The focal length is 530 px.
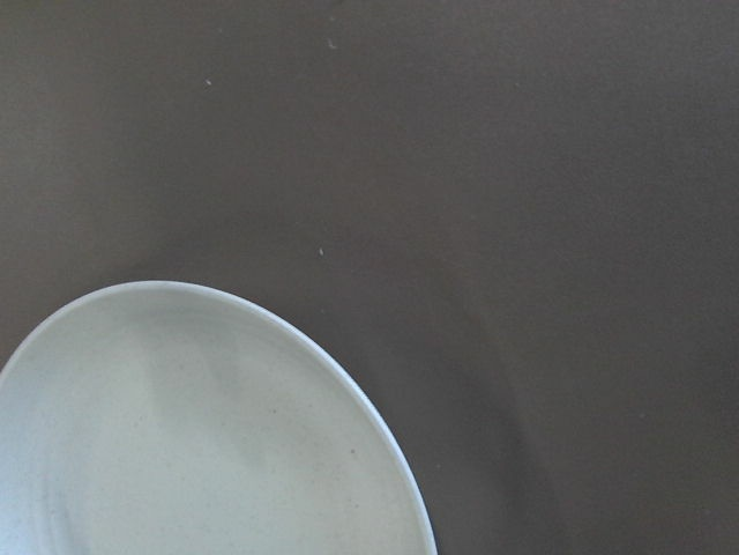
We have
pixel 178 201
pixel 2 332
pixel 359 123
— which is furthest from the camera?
pixel 2 332

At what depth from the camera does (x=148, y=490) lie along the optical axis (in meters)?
0.23

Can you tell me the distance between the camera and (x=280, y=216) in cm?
20.9

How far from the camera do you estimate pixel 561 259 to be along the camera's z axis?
17.8 centimetres

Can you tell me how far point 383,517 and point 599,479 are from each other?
77 mm

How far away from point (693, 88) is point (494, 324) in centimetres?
9.6

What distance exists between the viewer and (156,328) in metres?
0.22

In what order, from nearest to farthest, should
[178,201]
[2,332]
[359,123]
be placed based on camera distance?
[359,123] → [178,201] → [2,332]

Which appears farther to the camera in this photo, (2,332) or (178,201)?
(2,332)

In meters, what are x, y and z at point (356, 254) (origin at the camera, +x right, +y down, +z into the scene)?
(-0.006, -0.008, 0.200)

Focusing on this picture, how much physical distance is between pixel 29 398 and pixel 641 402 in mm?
245

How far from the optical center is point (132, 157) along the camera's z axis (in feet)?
0.74

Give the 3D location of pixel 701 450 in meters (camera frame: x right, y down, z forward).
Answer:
(0.105, 0.056, 0.169)

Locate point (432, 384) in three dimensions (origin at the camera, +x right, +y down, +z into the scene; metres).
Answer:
(0.022, 0.039, 0.194)

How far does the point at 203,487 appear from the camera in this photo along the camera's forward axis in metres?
0.22

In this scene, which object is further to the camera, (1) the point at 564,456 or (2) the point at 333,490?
(2) the point at 333,490

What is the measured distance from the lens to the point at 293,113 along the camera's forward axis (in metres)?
0.20

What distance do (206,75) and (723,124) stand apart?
0.607 feet

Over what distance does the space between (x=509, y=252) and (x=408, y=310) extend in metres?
0.04

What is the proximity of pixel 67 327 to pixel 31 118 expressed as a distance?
9.9 centimetres

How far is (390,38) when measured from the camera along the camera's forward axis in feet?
0.63

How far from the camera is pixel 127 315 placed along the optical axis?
0.715ft

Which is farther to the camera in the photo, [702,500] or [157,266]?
[157,266]
